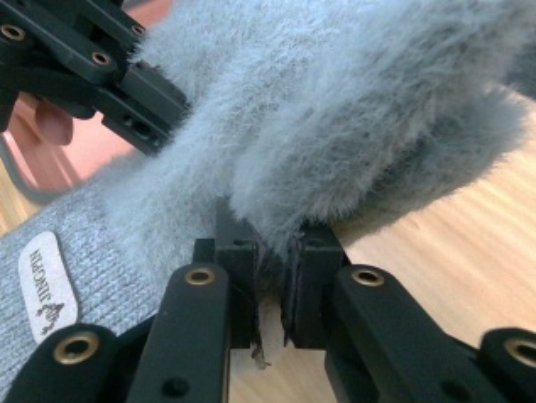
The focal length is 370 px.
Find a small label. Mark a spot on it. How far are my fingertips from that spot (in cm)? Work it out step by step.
Where the fingertips would meet: pixel (255, 224), depth ≈ 11.2 cm
Small label: pixel (48, 283), depth ≈ 11.3 cm
Forward = object depth − fingertip depth = 11.3 − 11.2 = 0.1 cm
Right of the fingertips ≈ -6.4 cm
Down from the fingertips ≈ 1.8 cm
Straight-line distance = √(forward² + right² + down²) = √(0.1² + (-6.4)² + 1.8²) = 6.6 cm
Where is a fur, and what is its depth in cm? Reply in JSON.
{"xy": [342, 102], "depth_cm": 7.5}
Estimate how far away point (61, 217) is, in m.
0.130
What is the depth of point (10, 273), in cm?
12.2
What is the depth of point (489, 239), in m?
0.272
